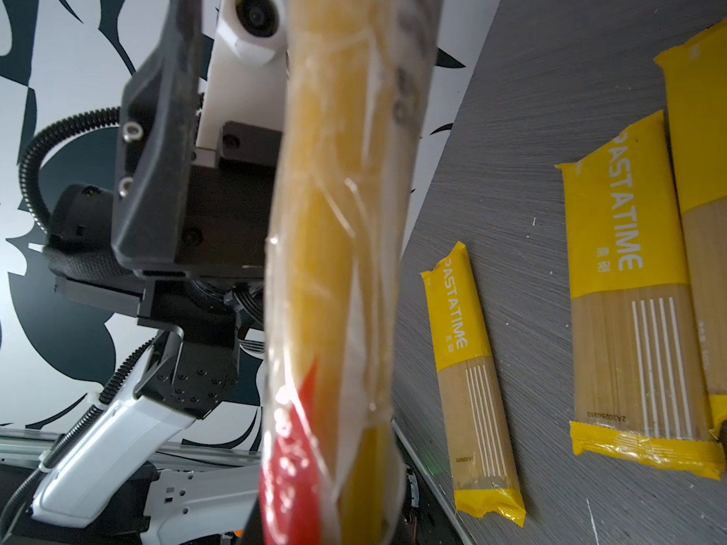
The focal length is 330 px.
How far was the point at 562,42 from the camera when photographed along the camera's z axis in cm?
45.5

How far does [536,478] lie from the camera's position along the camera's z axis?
343mm

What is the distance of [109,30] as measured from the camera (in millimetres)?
447

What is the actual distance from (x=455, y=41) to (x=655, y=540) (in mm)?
700

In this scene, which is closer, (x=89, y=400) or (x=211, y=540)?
(x=211, y=540)

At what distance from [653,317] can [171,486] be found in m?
0.494

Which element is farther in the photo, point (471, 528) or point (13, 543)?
point (471, 528)

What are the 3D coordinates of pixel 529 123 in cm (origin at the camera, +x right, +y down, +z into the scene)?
(21.7, -18.4, 46.6)

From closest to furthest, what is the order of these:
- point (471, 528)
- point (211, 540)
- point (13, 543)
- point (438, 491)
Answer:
point (211, 540)
point (13, 543)
point (471, 528)
point (438, 491)

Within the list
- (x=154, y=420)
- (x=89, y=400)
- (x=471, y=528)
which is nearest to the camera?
(x=154, y=420)

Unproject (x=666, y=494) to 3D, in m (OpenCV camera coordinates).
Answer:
(0.222, 0.154, 0.266)

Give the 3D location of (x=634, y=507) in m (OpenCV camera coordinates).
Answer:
(0.210, 0.172, 0.278)

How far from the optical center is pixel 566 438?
1.085ft

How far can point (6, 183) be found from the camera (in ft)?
1.455

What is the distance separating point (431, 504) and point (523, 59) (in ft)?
1.940

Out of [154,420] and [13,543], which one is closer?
[154,420]

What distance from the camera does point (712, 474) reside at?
0.780 feet

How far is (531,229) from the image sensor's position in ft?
1.373

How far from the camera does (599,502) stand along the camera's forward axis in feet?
0.974

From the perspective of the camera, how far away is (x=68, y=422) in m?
0.565

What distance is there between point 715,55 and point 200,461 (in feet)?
2.953

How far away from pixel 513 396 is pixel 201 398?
1.061ft

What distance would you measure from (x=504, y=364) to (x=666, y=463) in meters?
0.162
